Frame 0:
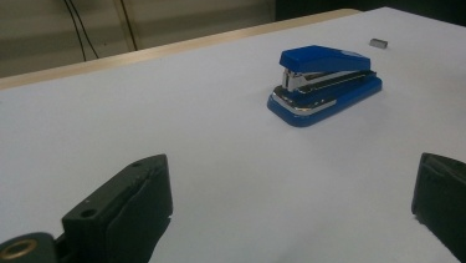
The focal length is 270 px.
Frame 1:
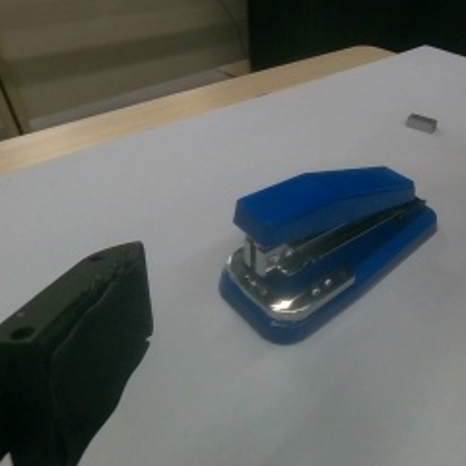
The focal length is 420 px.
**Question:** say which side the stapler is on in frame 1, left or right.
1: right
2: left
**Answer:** 1

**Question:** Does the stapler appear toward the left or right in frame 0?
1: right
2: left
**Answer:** 1

